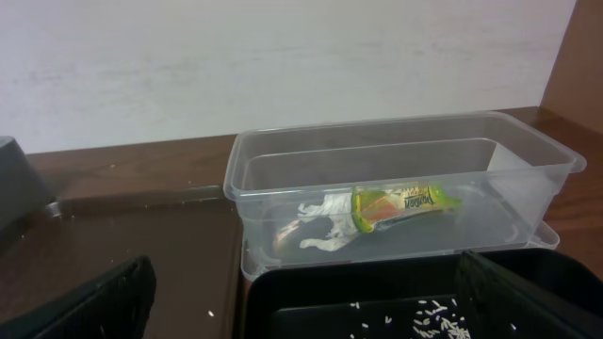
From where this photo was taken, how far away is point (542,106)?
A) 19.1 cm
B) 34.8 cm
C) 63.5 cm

C) 63.5 cm

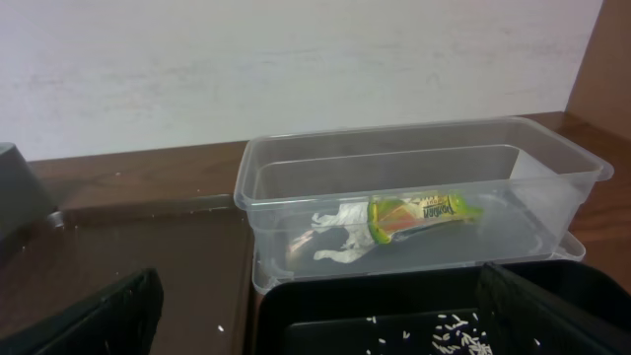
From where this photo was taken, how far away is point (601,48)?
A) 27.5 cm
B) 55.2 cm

B) 55.2 cm

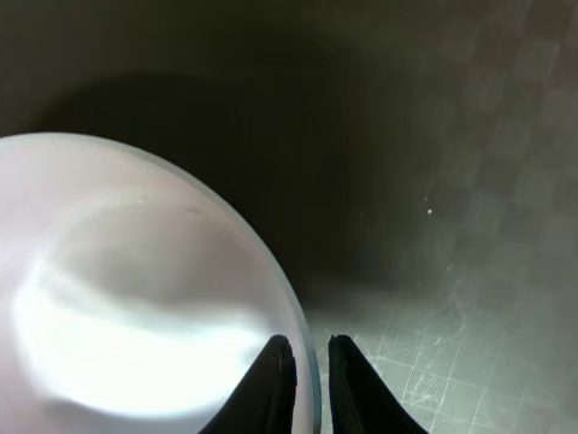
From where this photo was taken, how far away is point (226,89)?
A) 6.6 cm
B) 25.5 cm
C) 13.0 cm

C) 13.0 cm

